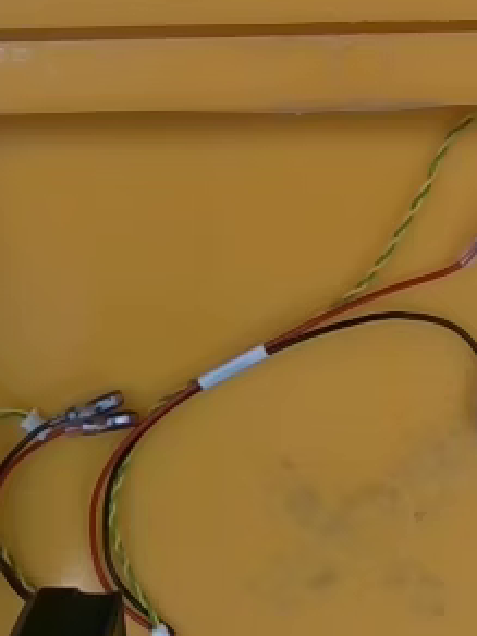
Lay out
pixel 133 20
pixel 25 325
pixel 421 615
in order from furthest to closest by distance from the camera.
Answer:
pixel 421 615 > pixel 25 325 > pixel 133 20

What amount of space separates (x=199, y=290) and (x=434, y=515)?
0.104m

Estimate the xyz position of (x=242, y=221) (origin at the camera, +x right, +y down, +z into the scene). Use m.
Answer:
(0.001, -0.029, 0.251)

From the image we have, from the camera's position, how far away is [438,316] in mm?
255

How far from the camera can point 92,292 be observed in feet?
0.867

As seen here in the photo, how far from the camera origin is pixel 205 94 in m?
0.176

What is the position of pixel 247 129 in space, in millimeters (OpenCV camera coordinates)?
(2, -54, 242)

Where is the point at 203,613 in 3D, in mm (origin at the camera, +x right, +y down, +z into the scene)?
(-11, 96, 300)

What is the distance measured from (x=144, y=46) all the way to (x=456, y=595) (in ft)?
0.675

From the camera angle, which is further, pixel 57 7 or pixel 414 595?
pixel 414 595

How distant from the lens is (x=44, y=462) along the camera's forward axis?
28.7 centimetres

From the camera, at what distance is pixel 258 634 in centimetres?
30.1

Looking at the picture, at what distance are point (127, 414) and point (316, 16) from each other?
150 mm

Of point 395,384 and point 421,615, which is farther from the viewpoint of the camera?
point 421,615

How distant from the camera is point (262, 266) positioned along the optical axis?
25.6cm

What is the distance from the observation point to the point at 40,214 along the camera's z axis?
257 mm

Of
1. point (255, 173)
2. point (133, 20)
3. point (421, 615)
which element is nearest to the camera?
point (133, 20)

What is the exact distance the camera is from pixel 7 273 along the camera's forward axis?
265 millimetres

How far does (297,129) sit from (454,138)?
45 millimetres

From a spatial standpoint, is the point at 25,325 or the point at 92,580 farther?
the point at 92,580

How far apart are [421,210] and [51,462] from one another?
14.1cm

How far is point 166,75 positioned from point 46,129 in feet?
0.273

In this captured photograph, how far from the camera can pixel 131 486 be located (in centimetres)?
28.7
